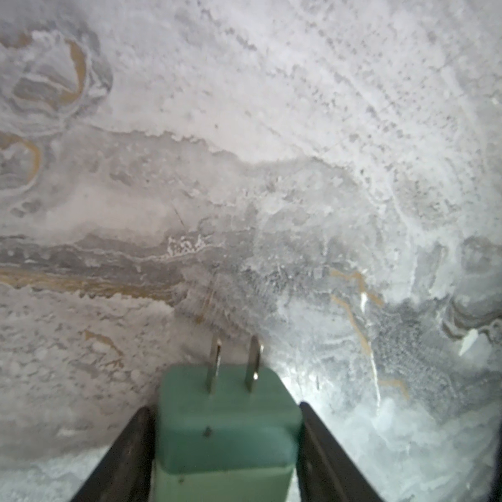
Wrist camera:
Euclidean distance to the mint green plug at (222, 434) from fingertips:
2.2 cm
